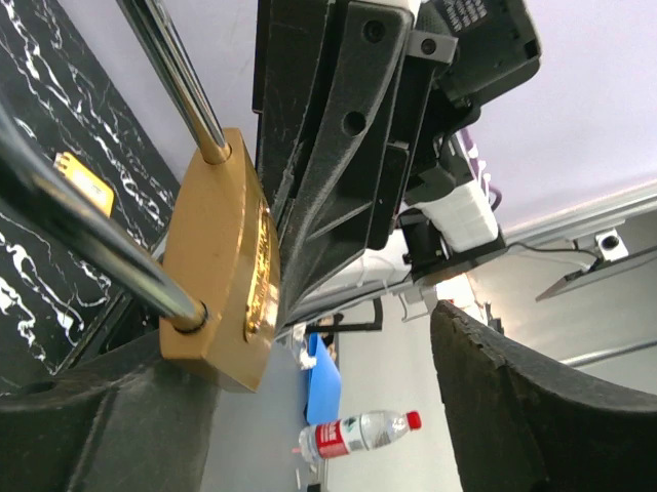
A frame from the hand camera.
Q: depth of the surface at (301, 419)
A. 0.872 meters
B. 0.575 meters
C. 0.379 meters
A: A.
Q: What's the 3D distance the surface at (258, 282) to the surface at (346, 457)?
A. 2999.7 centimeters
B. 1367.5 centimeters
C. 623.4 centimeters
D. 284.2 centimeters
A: D.
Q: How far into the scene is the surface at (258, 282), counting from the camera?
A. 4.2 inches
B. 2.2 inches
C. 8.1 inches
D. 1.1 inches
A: A.
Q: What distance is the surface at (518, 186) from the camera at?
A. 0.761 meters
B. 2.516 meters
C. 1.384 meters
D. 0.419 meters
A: A.
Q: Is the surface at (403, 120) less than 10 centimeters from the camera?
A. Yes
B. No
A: B.
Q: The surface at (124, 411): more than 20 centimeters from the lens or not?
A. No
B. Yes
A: A.
